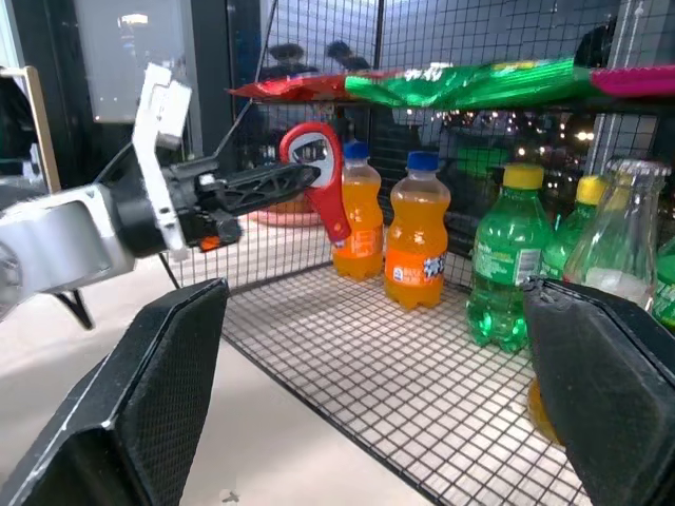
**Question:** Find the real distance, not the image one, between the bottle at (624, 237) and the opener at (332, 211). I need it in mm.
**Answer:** 204 mm.

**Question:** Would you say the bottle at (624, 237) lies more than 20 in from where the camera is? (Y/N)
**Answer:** N.

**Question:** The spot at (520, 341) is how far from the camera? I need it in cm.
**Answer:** 35.5 cm.

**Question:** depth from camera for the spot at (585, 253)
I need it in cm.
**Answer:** 26.7 cm.

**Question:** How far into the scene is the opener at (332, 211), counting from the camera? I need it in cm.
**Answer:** 35.1 cm.

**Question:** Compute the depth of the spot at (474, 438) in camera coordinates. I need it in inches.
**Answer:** 10.6 in.

